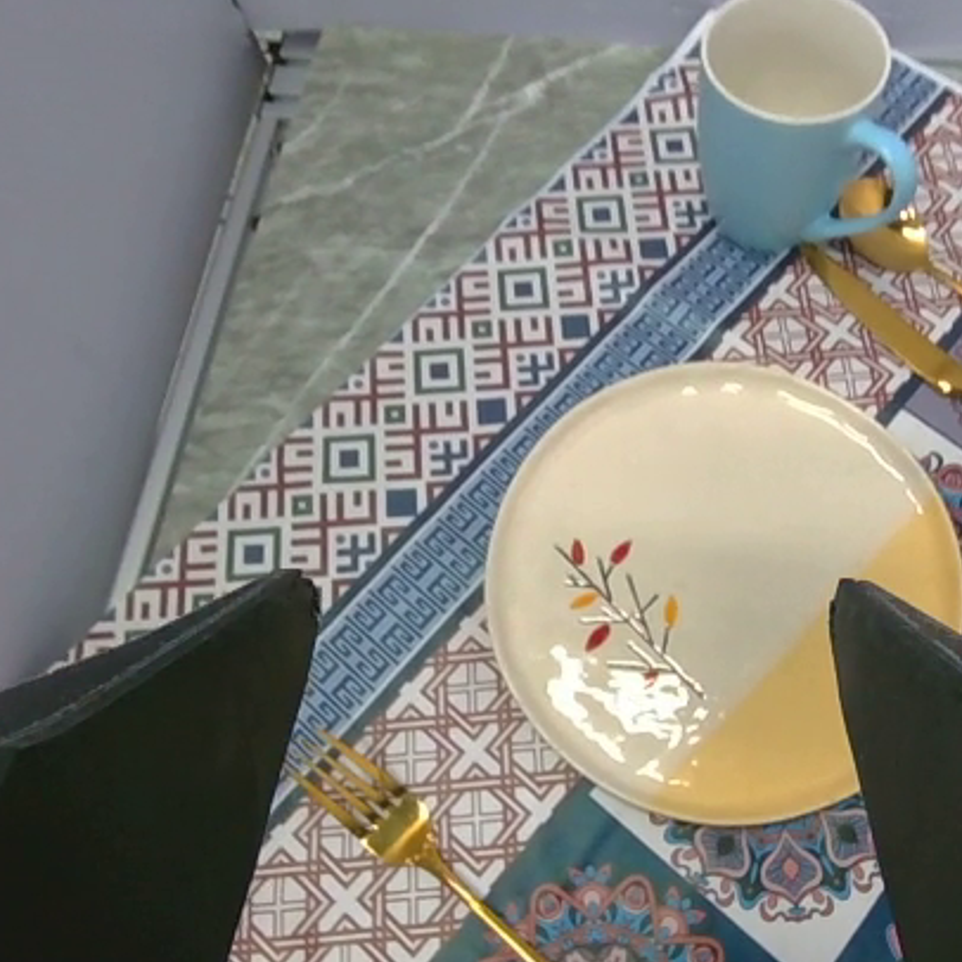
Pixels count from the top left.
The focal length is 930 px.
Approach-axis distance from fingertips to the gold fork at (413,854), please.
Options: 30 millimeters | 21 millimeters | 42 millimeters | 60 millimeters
42 millimeters
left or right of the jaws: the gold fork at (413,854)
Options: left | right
left
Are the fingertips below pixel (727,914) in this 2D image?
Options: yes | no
no
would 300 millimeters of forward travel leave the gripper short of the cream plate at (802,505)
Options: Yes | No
No
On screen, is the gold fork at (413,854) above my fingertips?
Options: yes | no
no
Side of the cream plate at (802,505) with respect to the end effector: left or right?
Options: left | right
right
